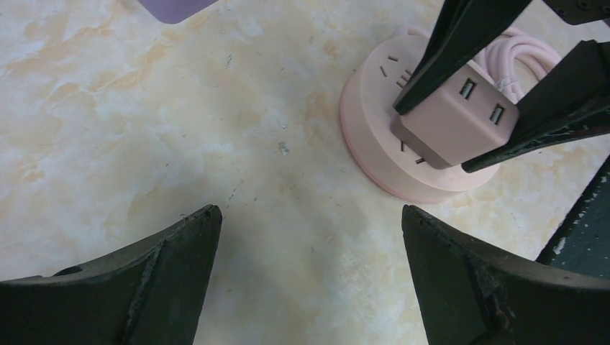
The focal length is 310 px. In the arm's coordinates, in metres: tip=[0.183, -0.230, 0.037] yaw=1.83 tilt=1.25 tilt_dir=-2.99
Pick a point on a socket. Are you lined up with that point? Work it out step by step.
Socket: pixel (390, 163)
Spot straight below the gripper: (295, 223)
Gap right in the picture ≈ 0.046 m
Gap up in the picture ≈ 0.030 m
Picture right, in the arm's axes = (cos(yaw), sin(yaw)) = (cos(1.83), sin(1.83)) = (-0.256, 0.967)
Picture up, in the arm's axes = (-sin(yaw), cos(yaw)) = (-0.967, -0.256)
Move = gap right · picture right + gap up · picture up = 0.046 · (-0.256, 0.967) + 0.030 · (-0.967, -0.256) = (-0.041, 0.037) m
Goal = tip + move = (0.183, -0.230) + (-0.041, 0.037) = (0.142, -0.193) m
Distance to move = √((-0.041)² + 0.037²) = 0.055 m
Lined up (within 0.02 m)? 0.055 ≥ 0.02, so no
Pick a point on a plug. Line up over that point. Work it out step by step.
Plug: pixel (460, 123)
Spot straight below the gripper: (295, 223)
Gap right in the picture ≈ 0.059 m
Gap up in the picture ≈ 0.035 m
Picture right, in the arm's axes = (cos(yaw), sin(yaw)) = (cos(1.83), sin(1.83)) = (-0.256, 0.967)
Picture up, in the arm's axes = (-sin(yaw), cos(yaw)) = (-0.967, -0.256)
Move = gap right · picture right + gap up · picture up = 0.059 · (-0.256, 0.967) + 0.035 · (-0.967, -0.256) = (-0.049, 0.048) m
Goal = tip + move = (0.183, -0.230) + (-0.049, 0.048) = (0.134, -0.182) m
Distance to move = √((-0.049)² + 0.048²) = 0.069 m
Lined up before the move (within 0.02 m)? 0.069 ≥ 0.02, so no
